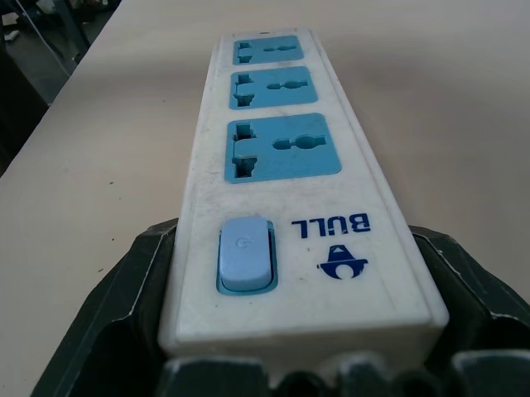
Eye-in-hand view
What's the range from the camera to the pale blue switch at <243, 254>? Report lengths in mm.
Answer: I'd say 68mm.
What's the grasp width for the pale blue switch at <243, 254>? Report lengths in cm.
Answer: Just about 1.0cm.
